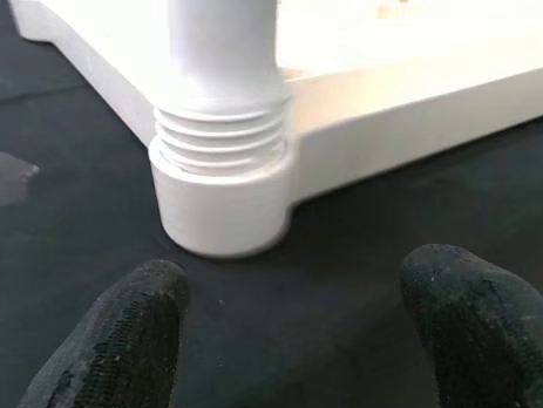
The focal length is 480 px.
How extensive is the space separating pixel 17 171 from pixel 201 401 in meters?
0.175

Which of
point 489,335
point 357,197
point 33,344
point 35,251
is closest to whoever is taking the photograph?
point 489,335

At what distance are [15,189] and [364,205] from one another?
6.89 inches

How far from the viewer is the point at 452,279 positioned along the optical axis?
8.2 centimetres

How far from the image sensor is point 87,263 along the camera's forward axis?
0.195 meters

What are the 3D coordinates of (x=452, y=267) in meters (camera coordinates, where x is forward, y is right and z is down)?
(0.085, 0.032, 0.012)

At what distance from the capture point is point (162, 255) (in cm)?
20.0

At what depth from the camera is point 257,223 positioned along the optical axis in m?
0.191

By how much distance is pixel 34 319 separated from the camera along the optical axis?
168mm

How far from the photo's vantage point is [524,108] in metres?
0.296

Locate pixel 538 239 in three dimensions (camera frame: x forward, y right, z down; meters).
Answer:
(0.244, 0.138, 0.019)

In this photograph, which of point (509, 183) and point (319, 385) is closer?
point (319, 385)

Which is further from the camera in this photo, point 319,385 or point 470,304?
point 319,385

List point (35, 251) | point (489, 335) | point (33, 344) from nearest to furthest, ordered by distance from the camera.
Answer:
point (489, 335) < point (33, 344) < point (35, 251)

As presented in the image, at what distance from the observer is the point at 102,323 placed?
7.2 centimetres

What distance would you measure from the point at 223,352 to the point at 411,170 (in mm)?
155

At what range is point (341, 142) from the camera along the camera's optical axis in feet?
0.715

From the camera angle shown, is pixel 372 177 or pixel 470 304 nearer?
pixel 470 304

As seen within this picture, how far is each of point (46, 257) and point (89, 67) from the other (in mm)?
171

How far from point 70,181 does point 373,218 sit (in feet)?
0.513

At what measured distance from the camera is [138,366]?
0.068 m

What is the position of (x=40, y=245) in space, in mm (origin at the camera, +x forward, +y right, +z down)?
(204, -100, 18)

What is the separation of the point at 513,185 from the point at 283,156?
145 mm
